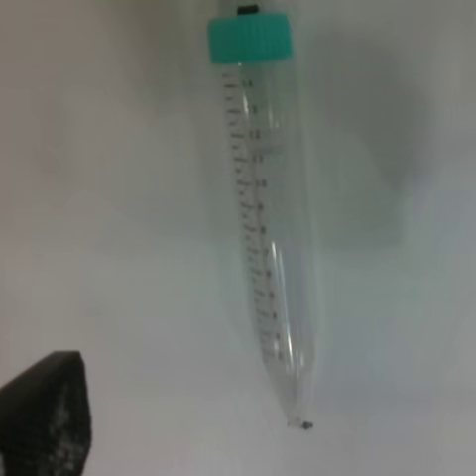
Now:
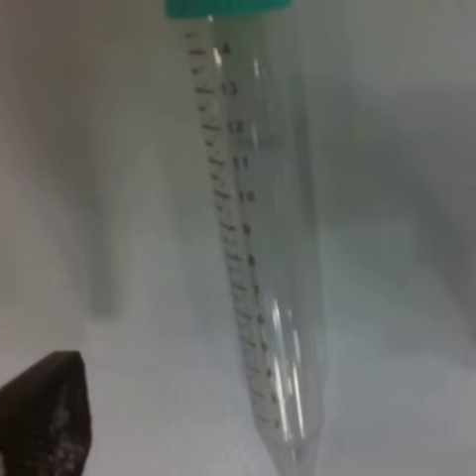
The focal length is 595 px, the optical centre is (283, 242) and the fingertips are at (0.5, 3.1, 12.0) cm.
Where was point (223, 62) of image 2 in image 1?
[247, 92]
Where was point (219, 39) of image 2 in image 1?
[245, 78]
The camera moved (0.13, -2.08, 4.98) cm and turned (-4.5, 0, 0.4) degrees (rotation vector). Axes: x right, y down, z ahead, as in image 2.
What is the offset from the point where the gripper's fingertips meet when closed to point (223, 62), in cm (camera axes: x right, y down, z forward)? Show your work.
Same point in image 1: (247, 92)
Lens distortion: small
Corrected for the turn = (247, 92) rotated by (4.5, 0, -0.4) degrees = (245, 41)
Disparity in x = 245 - 223 = 22 px
Pixels from centre = 245 - 283 = -38 px
Depth = (focal length * move right - pixels from centre * move ahead) / disparity = (595 * 0.13 - (-38) * 4.98) / 22 = (77.35 - (-189.24)) / 22 = 266.59 / 22 = 12.1 cm
Right of the camera = (x - centre x) * depth / focal length = (223 - 283) * 12.1 / 595 = -1.2 cm
Down from the camera = (y - centre y) * depth / focal length = (62 - 242) * 12.1 / 595 = -3.7 cm
Offset = (right, down, depth) - fingertips = (-1.2, -3.7, 12.1) - (0.5, 3.1, 12.0) = (-1.7, -6.8, 0.1) cm
If I closed now, would that point be between the fingertips? no
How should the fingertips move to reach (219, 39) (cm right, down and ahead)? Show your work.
Same point in image 1: (245, 78)
Lens distortion: small
Corrected for the turn = (245, 78) rotated by (4.5, 0, -0.4) degrees = (243, 27)
Disparity in x = 243 - 219 = 24 px
Pixels from centre = 243 - 283 = -40 px
Depth = (focal length * move right - pixels from centre * move ahead) / disparity = (595 * 0.13 - (-40) * 4.98) / 24 = (77.35 - (-199.2)) / 24 = 276.55 / 24 = 11.5 cm
Right of the camera = (x - centre x) * depth / focal length = (219 - 283) * 11.5 / 595 = -1.2 cm
Down from the camera = (y - centre y) * depth / focal length = (39 - 242) * 11.5 / 595 = -3.9 cm
Offset = (right, down, depth) - fingertips = (-1.2, -3.9, 11.5) - (0.5, 3.1, 12.0) = (-1.7, -7.0, -0.5) cm
If I closed now, would that point be between the fingertips? no
